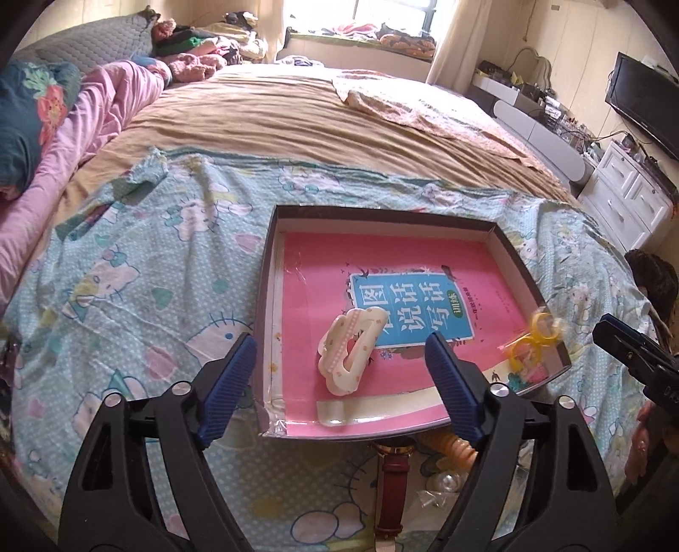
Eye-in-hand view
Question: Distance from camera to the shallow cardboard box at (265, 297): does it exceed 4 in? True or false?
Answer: True.

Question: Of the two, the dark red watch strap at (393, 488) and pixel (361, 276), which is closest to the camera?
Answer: dark red watch strap at (393, 488)

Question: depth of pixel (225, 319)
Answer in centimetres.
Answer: 21.3

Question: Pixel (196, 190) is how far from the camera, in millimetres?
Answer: 334

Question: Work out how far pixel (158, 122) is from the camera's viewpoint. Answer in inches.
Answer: 20.1

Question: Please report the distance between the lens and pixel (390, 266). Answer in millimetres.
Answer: 285

